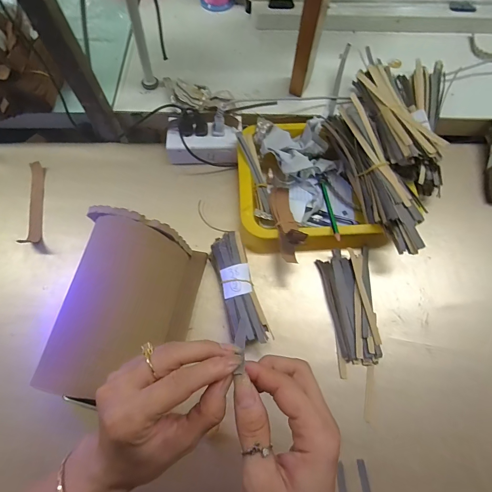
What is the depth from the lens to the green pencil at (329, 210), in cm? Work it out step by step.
Opposite edges: (321, 180), (338, 241)
Real span across the view ≈ 9.2 cm
Span in pixels = √((338 − 321)² + (241 − 180)²) = 63 px
Focal length ≈ 310 px
Distance = focal length × real span / span in pixels = 310 × 9.2 / 63 = 45.3 cm
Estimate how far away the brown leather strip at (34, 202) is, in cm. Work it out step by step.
Opposite edges: (38, 161), (24, 243)
Real span across the view ≈ 12.8 cm
Span in pixels = √((38 − 24)² + (243 − 161)²) = 83 px
Distance = focal length × real span / span in pixels = 310 × 12.8 / 83 = 47.8 cm
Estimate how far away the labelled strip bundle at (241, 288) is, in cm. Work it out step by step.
Opposite edges: (226, 232), (262, 343)
Real span across the view ≈ 16.0 cm
Span in pixels = √((262 − 226)² + (343 − 232)²) = 117 px
Distance = focal length × real span / span in pixels = 310 × 16.0 / 117 = 42.4 cm
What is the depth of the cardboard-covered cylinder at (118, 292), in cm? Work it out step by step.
Opposite edges: (151, 219), (90, 402)
Real span across the view ≈ 23.7 cm
Span in pixels = √((151 − 90)² + (402 − 219)²) = 193 px
Distance = focal length × real span / span in pixels = 310 × 23.7 / 193 = 38.1 cm
